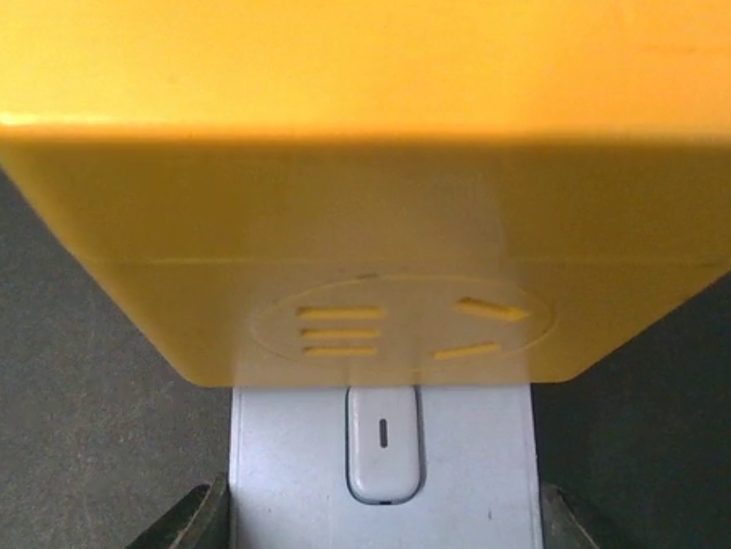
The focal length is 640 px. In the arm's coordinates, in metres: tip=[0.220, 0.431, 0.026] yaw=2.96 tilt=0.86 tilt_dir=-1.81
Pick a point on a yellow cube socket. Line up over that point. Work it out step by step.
Yellow cube socket: pixel (385, 145)
Going straight down, the gripper lands at: (384, 520)
Offset right in the picture ≈ -0.005 m
Offset up in the picture ≈ 0.015 m
Picture right, in the arm's axes = (cos(yaw), sin(yaw)) = (cos(2.96), sin(2.96)) = (-0.984, 0.181)
Picture up, in the arm's axes = (-sin(yaw), cos(yaw)) = (-0.181, -0.984)
Move = offset right × picture right + offset up × picture up = -0.005 × (-0.984, 0.181) + 0.015 × (-0.181, -0.984) = (0.002, -0.016) m
Target = tip + move = (0.220, 0.431) + (0.002, -0.016) = (0.222, 0.415) m
Distance to move = √(0.002² + (-0.016)²) = 0.016 m
Lined up to begin with (within 0.02 m)? 0.016 < 0.02, so yes
